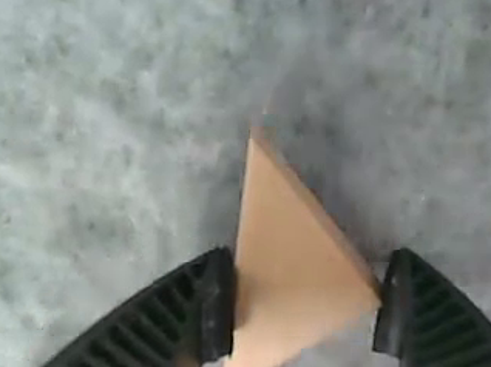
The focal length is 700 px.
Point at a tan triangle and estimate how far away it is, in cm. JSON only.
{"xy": [289, 272], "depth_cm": 11.6}
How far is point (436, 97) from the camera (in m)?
0.114
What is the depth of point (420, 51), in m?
0.112
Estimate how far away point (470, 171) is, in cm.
11.8
